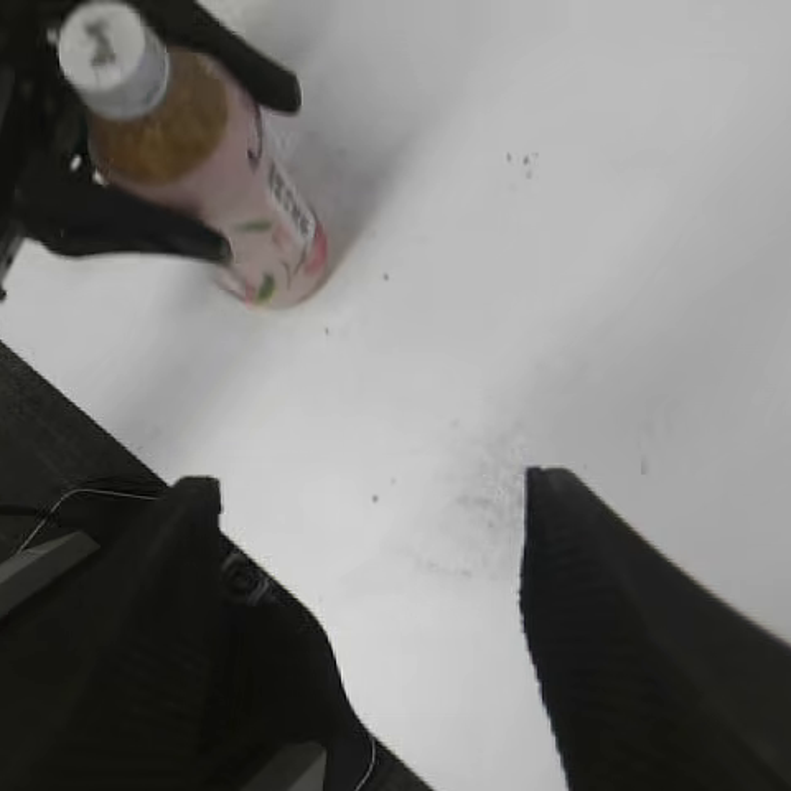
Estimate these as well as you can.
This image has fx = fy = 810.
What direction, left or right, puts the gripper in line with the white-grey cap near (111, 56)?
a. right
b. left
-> b. left
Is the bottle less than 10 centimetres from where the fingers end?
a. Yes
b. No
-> b. No
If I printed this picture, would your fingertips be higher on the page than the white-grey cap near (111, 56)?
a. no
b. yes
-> a. no
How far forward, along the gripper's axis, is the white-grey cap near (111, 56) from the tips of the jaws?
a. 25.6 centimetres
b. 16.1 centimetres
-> b. 16.1 centimetres
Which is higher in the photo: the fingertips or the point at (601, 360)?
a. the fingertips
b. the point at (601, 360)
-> b. the point at (601, 360)
